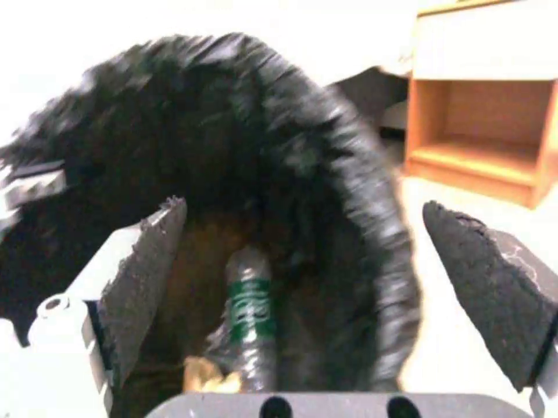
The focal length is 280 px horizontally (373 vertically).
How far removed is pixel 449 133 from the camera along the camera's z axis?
1.190 m

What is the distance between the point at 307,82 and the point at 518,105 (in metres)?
1.186

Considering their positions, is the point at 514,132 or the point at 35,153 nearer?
the point at 35,153

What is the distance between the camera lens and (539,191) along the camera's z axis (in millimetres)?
854

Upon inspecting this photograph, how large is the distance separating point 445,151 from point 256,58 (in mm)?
1097

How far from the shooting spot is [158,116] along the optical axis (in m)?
0.236

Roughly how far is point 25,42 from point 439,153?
1168 millimetres

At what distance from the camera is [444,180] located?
1021mm

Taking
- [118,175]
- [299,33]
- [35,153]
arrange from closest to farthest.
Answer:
[35,153] → [118,175] → [299,33]

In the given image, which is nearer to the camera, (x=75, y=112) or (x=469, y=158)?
(x=75, y=112)

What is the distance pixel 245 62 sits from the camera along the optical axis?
0.197m

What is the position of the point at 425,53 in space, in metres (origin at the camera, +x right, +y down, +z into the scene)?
(0.485, -0.390, 0.944)

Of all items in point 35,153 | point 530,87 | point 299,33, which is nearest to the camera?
point 35,153

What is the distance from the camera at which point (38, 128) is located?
19.4 cm

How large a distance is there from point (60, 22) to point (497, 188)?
1126mm

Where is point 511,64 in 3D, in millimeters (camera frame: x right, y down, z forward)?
(642, -303, 788)

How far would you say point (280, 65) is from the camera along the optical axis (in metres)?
0.188

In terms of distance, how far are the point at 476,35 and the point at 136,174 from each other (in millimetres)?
973

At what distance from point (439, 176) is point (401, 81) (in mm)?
312

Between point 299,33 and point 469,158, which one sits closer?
point 299,33

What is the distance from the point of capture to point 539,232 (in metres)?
0.755

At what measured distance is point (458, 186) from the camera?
98.8 cm

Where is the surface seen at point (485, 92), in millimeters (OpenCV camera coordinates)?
(774, -334, 1070)
